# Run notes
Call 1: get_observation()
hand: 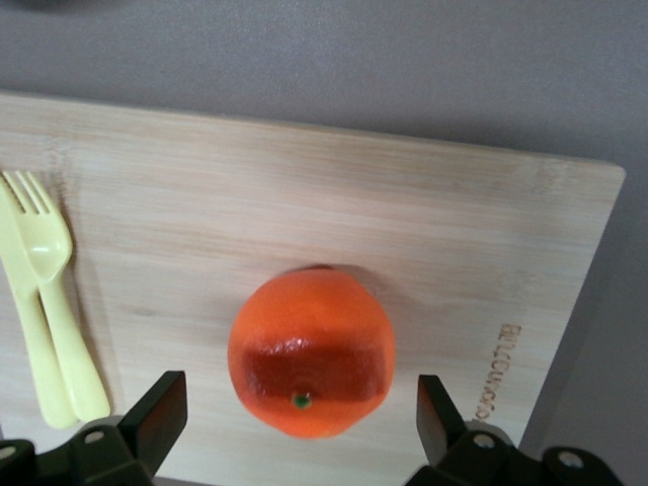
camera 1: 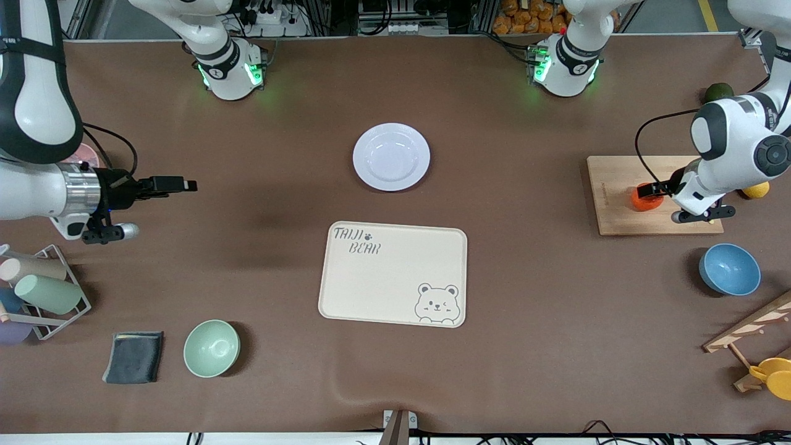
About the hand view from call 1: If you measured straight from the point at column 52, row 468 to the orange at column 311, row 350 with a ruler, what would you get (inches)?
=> 3.4
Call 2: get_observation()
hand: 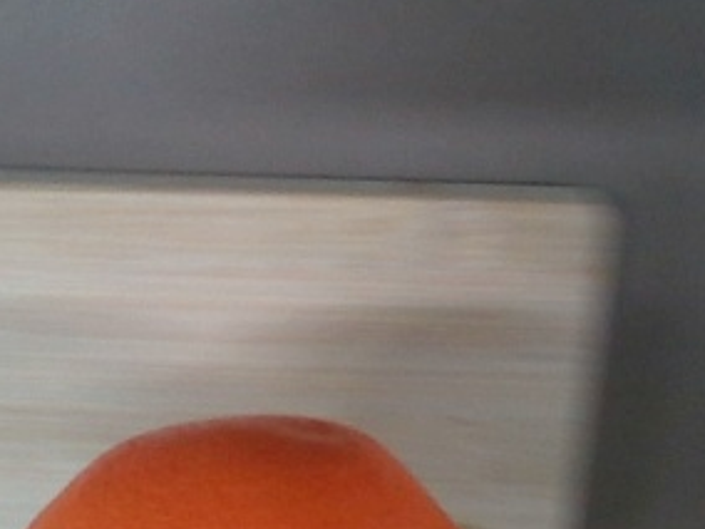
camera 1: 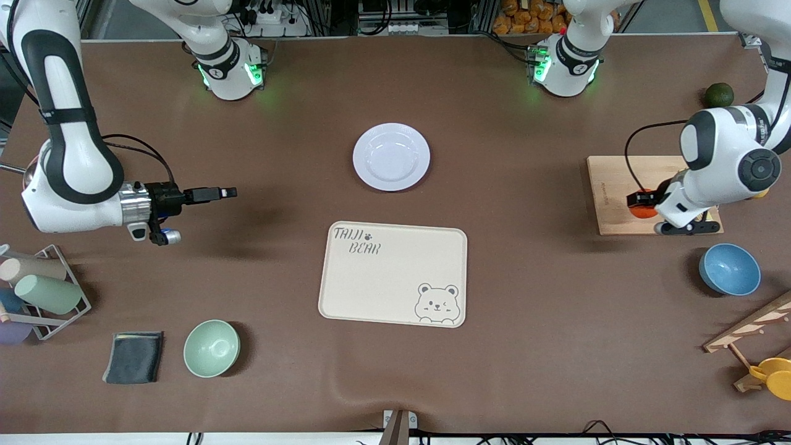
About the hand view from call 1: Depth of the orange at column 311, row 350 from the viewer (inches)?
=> 6.2
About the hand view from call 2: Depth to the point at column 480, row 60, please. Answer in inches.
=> 8.5
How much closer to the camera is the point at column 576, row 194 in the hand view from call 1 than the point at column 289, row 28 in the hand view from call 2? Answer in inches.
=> 1.5
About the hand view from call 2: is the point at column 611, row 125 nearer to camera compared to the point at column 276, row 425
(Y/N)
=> N.
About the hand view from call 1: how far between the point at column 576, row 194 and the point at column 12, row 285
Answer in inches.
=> 11.3
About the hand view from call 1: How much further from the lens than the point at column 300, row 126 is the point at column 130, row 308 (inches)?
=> 1.4
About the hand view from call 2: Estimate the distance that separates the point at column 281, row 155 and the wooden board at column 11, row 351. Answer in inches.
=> 3.2
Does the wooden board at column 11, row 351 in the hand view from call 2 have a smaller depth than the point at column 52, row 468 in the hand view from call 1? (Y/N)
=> N.
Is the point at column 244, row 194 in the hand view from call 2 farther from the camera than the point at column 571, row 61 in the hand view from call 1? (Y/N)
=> Y.
